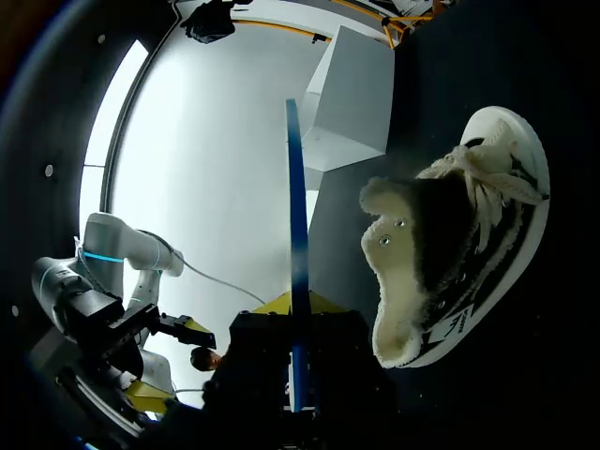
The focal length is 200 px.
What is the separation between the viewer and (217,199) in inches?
57.39

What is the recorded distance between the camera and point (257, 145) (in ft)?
4.663

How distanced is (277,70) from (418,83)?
1515 mm

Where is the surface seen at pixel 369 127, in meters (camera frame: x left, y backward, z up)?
(-0.120, -0.306, 0.169)

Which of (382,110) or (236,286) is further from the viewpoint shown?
(236,286)

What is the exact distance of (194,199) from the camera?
1404 mm

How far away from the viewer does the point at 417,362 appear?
0.122 metres

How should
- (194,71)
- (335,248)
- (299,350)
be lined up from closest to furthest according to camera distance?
(299,350) → (335,248) → (194,71)

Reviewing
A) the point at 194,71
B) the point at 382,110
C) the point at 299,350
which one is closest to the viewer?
the point at 299,350

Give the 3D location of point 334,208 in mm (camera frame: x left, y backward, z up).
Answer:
(-86, -515, 39)

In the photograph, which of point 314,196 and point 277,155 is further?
point 277,155

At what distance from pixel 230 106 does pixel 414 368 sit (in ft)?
5.688

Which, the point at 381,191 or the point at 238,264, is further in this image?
the point at 238,264

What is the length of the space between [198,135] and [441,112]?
5.237ft

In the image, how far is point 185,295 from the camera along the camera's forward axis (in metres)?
1.336

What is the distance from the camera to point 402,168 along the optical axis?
265 mm

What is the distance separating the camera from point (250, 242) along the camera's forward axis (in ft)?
5.204

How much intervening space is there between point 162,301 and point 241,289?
73.4cm

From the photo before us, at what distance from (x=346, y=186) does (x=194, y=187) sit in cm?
134.1

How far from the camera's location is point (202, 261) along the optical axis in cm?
149.4

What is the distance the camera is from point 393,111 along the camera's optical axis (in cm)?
30.1

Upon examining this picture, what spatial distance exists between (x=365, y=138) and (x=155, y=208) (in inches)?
63.98

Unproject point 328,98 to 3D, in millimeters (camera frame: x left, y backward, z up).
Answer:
(-45, -282, 208)
